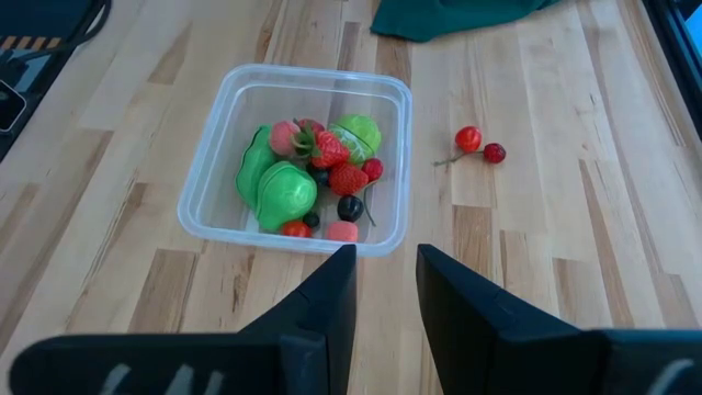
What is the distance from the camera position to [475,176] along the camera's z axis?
0.36 m

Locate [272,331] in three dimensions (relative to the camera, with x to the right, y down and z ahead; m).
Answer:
(-0.013, 0.022, 0.058)

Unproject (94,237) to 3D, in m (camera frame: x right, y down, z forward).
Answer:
(-0.241, 0.035, 0.326)

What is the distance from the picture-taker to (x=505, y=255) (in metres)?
0.33

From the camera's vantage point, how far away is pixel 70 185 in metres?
0.35

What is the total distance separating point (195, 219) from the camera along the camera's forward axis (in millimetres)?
294

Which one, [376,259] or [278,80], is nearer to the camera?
[376,259]

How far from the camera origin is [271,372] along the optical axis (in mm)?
36

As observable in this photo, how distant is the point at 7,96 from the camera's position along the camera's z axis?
37.9 cm

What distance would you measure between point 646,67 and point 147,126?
605 millimetres

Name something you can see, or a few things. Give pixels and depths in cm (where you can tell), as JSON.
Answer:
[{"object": "stem", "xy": [456, 158], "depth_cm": 37.2}, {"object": "small clear rectangular plastic tupperware", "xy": [225, 154]}]

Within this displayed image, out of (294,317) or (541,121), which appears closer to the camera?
(294,317)

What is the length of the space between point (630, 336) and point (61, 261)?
40.6 centimetres

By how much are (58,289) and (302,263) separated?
0.21 metres

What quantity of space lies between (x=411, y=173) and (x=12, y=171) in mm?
405

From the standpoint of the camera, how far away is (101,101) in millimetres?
400

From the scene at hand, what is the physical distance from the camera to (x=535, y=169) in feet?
1.21

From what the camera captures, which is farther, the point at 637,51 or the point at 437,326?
the point at 637,51
